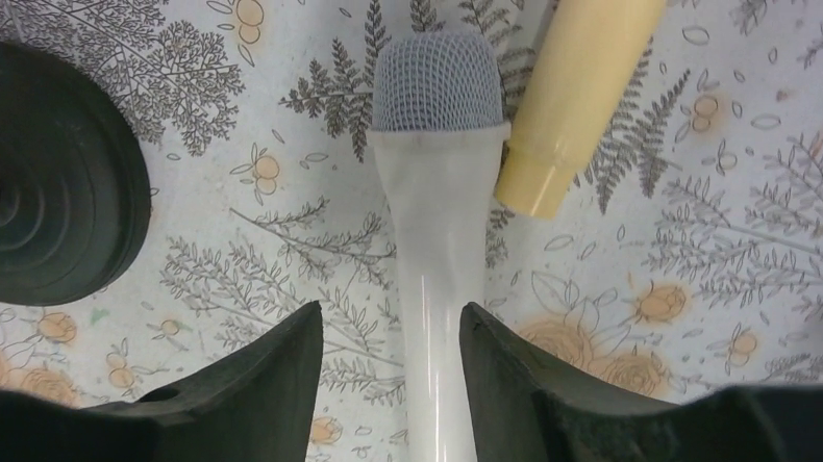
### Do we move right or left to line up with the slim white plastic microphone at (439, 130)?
right

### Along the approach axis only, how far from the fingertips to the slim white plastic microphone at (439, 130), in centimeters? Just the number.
3.5

